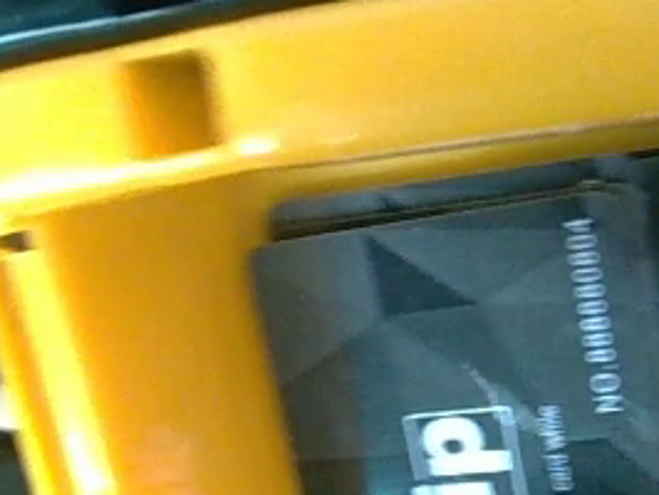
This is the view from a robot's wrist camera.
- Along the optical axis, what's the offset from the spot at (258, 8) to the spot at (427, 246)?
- Roughly 6.8 centimetres.
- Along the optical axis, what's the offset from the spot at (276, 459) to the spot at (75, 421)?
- Roughly -2.7 centimetres.
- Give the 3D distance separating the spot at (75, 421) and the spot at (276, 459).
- Roughly 3.6 centimetres.
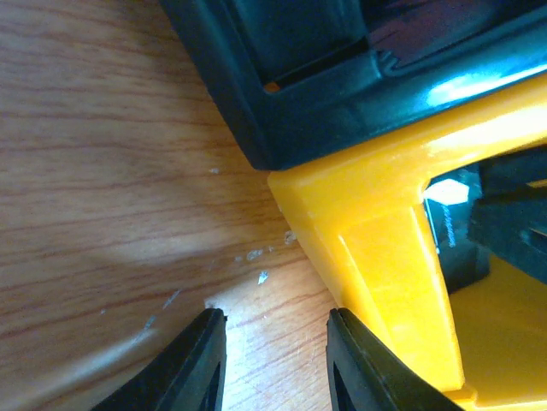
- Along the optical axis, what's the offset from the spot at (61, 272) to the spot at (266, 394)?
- Roughly 4.7 centimetres.
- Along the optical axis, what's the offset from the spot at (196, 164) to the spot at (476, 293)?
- Roughly 5.8 centimetres.
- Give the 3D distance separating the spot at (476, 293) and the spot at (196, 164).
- Roughly 13.3 centimetres.
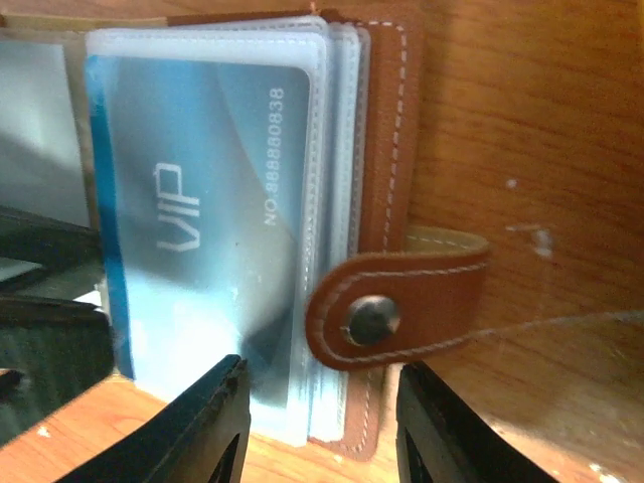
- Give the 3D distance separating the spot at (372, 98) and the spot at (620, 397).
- Roughly 7.9 centimetres.
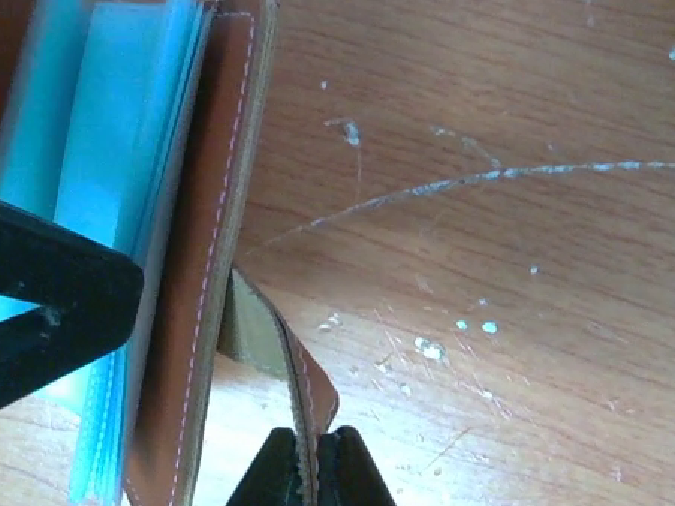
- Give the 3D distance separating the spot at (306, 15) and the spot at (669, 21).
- Roughly 8.1 centimetres.
